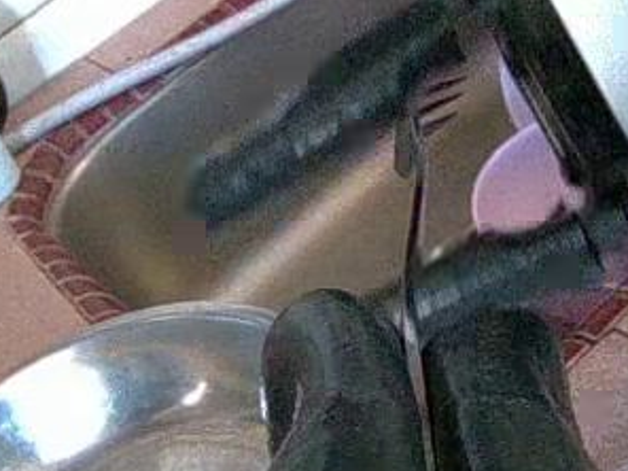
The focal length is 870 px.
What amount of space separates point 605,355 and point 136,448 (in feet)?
0.483

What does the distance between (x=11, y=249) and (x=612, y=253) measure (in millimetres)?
343

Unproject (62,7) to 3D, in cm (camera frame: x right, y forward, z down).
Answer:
(-15.4, 54.4, -13.8)

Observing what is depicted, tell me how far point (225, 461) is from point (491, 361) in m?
0.181

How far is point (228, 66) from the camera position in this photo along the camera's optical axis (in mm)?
506

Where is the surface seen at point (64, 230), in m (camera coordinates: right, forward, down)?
(-0.123, 0.428, -0.001)

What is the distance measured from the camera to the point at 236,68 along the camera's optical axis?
1.669 ft

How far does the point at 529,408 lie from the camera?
77mm

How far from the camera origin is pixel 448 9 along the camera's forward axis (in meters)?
0.137

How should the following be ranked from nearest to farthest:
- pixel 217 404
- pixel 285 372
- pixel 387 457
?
pixel 387 457, pixel 285 372, pixel 217 404

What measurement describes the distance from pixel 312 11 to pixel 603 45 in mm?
444

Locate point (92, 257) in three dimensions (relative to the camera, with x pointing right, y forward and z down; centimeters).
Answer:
(-11.1, 43.1, 1.3)

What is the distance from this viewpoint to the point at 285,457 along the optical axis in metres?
0.072

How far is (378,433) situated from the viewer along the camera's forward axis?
0.071 metres

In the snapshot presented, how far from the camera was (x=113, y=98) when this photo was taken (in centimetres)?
49.4

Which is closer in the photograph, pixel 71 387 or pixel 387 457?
pixel 387 457

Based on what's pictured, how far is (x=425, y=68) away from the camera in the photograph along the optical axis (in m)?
0.140

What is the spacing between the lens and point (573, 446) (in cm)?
7.2

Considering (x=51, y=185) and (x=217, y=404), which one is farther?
(x=51, y=185)

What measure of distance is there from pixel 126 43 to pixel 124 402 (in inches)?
12.95

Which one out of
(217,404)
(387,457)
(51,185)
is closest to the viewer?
(387,457)
